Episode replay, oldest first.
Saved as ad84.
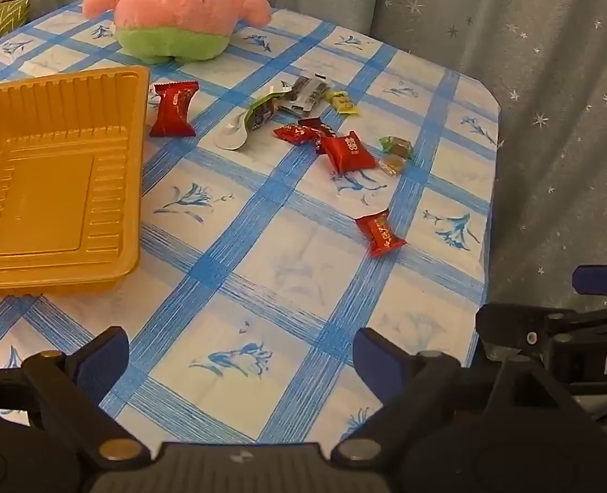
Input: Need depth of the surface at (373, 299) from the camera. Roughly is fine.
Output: around 0.34m
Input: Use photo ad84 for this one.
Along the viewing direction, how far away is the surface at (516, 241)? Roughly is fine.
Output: around 0.91m
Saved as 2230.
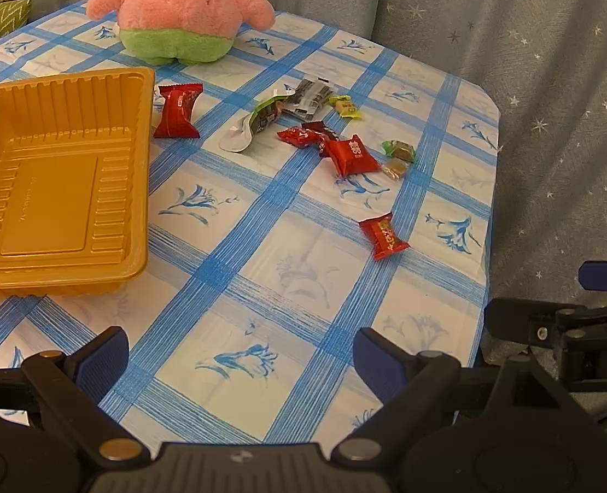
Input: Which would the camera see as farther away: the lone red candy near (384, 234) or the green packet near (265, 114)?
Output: the green packet
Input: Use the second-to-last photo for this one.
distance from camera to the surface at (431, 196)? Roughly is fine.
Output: around 0.42m
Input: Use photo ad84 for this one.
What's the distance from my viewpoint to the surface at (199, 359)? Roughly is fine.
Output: around 0.28m
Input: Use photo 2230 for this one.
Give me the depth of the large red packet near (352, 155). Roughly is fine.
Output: around 0.40m
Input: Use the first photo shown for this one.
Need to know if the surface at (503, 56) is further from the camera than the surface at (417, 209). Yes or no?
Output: yes
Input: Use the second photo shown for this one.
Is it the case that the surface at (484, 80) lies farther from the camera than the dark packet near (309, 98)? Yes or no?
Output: yes
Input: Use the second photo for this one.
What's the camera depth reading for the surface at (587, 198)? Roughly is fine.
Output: around 0.72m
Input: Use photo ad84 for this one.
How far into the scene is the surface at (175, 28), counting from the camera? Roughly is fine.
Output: around 0.43m
